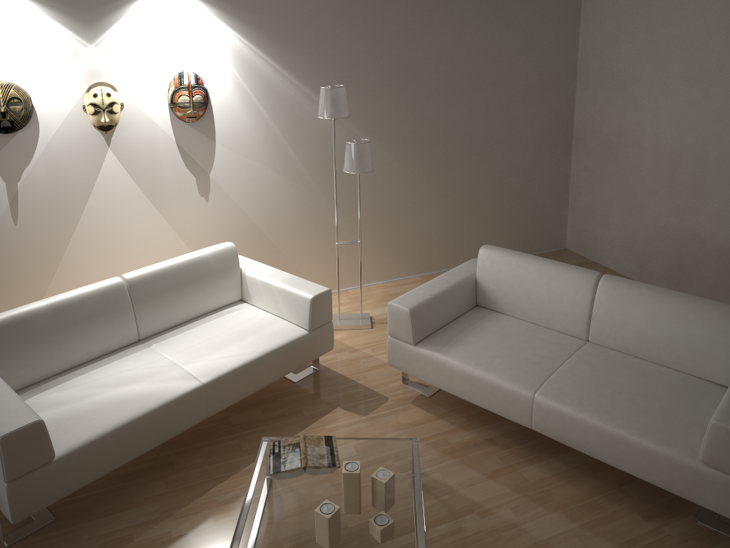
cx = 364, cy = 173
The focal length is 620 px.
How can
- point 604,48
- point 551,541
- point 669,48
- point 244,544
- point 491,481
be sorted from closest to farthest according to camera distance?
point 244,544, point 551,541, point 491,481, point 669,48, point 604,48

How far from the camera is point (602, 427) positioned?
2675 millimetres

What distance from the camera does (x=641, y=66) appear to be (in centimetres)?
476

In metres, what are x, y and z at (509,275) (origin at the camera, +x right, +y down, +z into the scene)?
(0.83, 0.58, 3.60)

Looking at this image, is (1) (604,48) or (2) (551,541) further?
(1) (604,48)

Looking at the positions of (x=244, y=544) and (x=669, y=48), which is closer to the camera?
(x=244, y=544)

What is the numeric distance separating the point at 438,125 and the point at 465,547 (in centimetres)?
311

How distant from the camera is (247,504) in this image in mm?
2415

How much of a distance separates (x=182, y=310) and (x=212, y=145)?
4.01ft

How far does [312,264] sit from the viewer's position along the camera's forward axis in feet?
15.7

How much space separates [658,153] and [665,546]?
2933 mm

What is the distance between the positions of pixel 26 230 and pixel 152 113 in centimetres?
107

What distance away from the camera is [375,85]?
15.4ft

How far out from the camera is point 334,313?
455 cm

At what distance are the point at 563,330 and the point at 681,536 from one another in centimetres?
107

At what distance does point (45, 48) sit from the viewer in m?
3.78

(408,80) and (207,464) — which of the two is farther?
(408,80)

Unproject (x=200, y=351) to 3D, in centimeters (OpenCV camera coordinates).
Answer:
(-86, 93, 326)

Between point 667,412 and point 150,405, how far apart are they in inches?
90.0

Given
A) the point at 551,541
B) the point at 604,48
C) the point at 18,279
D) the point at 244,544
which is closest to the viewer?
the point at 244,544

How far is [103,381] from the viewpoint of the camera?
2995 millimetres

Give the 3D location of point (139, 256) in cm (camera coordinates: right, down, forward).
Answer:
(-154, 56, 426)

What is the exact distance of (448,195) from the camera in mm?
5154
